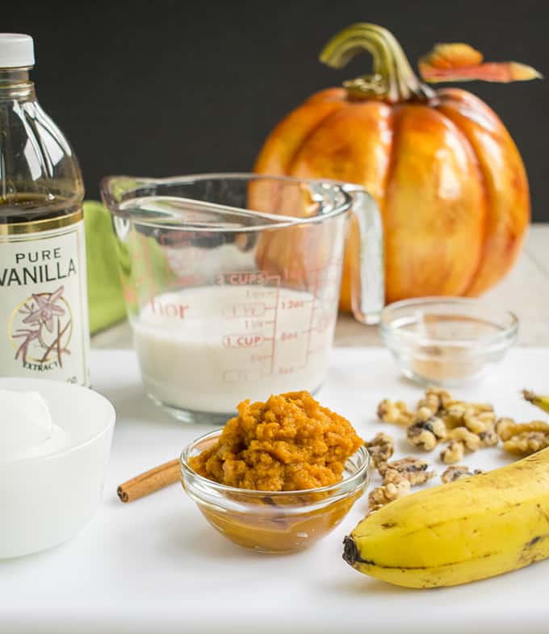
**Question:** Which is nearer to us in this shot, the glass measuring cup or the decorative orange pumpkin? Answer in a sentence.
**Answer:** It looks like the glass measuring cup is nearer.

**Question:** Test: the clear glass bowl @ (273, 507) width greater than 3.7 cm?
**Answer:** yes

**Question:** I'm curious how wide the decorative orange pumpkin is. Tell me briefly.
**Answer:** Around 22.7 cm, I'd say.

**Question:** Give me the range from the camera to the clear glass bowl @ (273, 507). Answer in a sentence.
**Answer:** That's 69.7 cm.

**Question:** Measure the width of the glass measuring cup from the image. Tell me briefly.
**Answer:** 14.9 cm wide.

